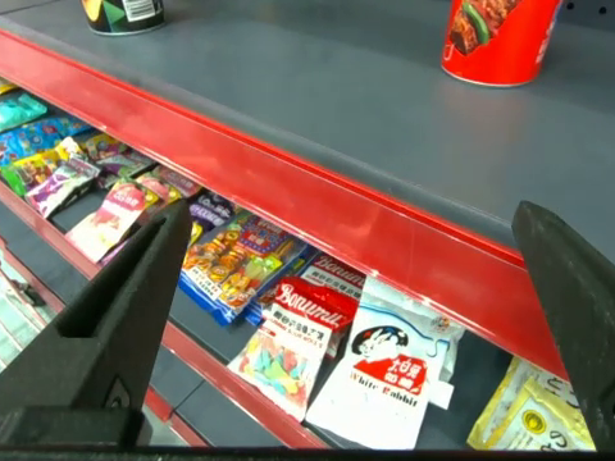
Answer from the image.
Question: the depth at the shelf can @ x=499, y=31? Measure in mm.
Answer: 253

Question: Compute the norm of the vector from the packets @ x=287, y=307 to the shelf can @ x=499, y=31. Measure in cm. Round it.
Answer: 45

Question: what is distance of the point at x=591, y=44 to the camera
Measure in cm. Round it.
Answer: 34

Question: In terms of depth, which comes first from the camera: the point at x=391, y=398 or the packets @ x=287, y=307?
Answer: point at x=391, y=398

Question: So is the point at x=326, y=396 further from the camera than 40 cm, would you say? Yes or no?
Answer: Yes

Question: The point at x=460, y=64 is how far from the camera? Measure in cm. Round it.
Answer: 28

